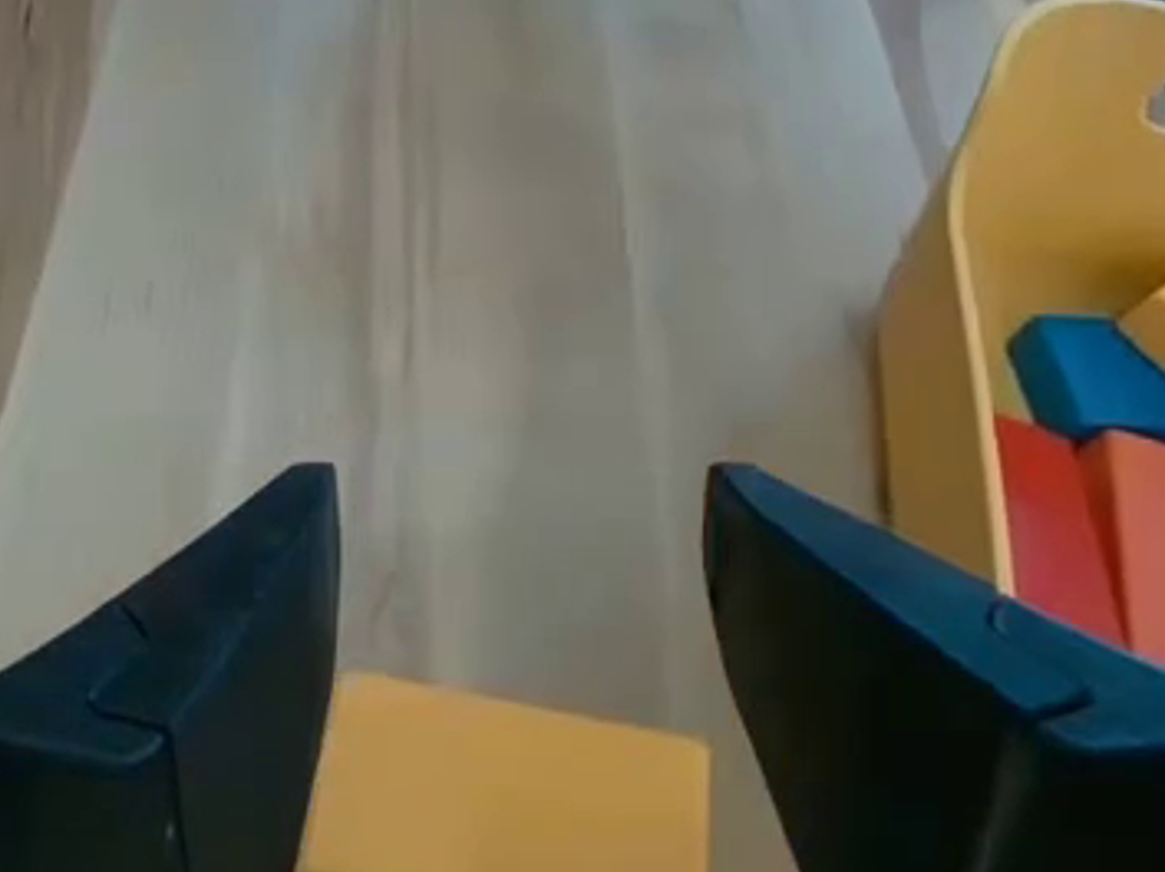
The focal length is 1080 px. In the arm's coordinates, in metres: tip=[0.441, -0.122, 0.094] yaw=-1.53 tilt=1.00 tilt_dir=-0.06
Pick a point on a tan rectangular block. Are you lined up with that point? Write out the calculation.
Tan rectangular block: at (499, 791)
Where the gripper would land if it went straight down: (425, 712)
Error right in the picture ≈ 0.012 m
Error up in the picture ≈ -0.010 m
Picture right, in the arm's axes = (cos(yaw), sin(yaw)) = (cos(-1.53), sin(-1.53)) = (0.041, -0.999)
Picture up, in the arm's axes = (-sin(yaw), cos(yaw)) = (0.999, 0.041)
Move = error right · picture right + error up · picture up = 0.012 · (0.041, -0.999) + (-0.010) · (0.999, 0.041) = (-0.009, -0.012) m
Goal = tip + move = (0.441, -0.122) + (-0.009, -0.012) = (0.432, -0.134) m
Distance to move = √((-0.009)² + (-0.012)²) = 0.015 m
Lined up (within 0.02 m)? 0.015 < 0.02, so yes
